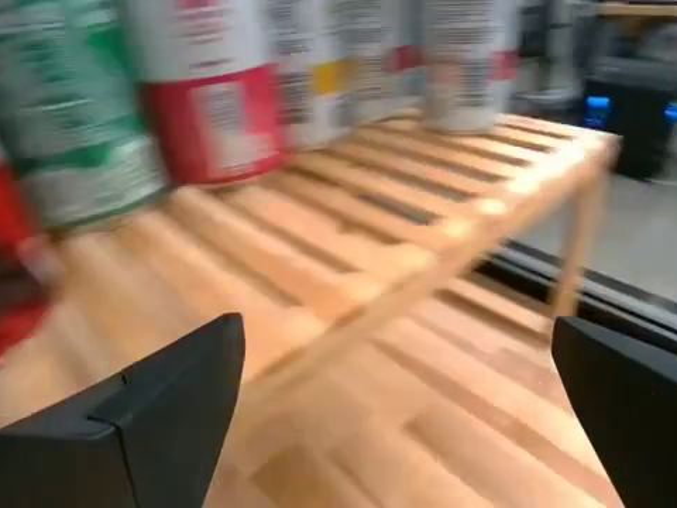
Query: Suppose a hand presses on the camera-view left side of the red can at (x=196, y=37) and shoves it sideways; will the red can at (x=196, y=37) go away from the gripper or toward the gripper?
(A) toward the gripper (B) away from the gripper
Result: A
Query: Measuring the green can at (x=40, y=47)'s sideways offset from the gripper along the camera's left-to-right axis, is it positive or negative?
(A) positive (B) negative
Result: B
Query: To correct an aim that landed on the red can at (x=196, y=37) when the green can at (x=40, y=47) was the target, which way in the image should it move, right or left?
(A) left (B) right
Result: A
